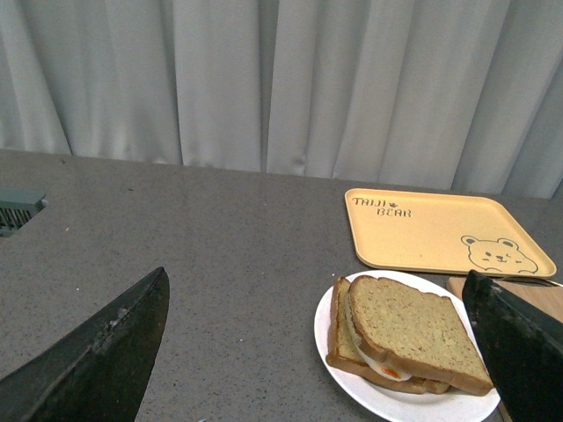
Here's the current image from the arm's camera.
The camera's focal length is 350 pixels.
how far do the fingers have to go forward to get to the plate at (330, 338)
Roughly is fine.
Roughly 7 in.
how far do the fingers have to go forward to get to the top slice at (413, 330)
Roughly is fine.
Roughly 6 in.
tell me up or down in the wrist image to point at the plate at (330, 338)
Down.
Give the two-axis move, ignoring depth, that centers the gripper on the top slice at (413, 330). Roughly is fine.
5 in to the right, 8 in down.
In which lateral direction, left or right, does the plate at (330, 338) sit relative to the gripper?
Right.
